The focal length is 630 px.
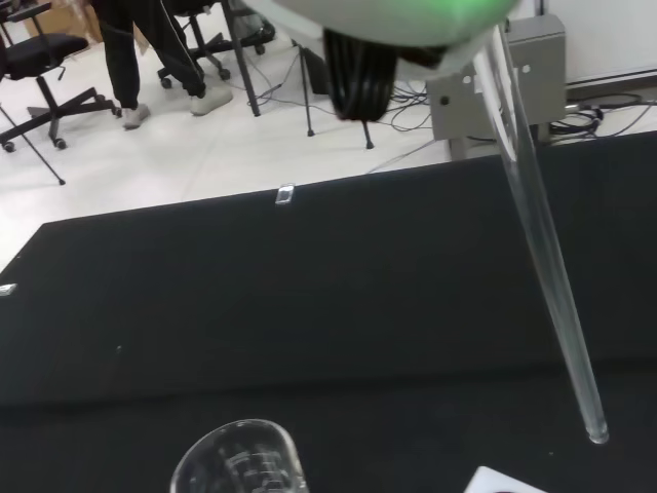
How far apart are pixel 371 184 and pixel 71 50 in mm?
3112

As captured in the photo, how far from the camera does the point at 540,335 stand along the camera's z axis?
49.8 cm

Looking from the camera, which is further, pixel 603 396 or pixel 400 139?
pixel 400 139

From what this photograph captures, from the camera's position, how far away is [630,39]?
7.358ft

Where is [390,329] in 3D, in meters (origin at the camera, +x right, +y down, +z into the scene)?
(0.051, 0.071, 0.540)

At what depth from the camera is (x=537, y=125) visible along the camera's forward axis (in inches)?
86.21

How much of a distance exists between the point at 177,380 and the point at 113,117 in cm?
332.1

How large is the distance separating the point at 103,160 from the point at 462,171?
8.730 ft

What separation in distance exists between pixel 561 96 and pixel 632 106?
0.42m

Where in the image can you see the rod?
[543, 248]

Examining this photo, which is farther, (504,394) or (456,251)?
(456,251)

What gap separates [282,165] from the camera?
2.57 m

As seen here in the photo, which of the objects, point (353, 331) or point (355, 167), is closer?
point (353, 331)

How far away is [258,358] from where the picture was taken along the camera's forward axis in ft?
1.79

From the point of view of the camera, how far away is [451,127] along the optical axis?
220.8 cm

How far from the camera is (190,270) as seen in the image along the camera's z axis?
686mm

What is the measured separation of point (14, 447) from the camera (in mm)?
522

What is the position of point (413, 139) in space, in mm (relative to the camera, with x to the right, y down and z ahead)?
(326, -434, 2508)
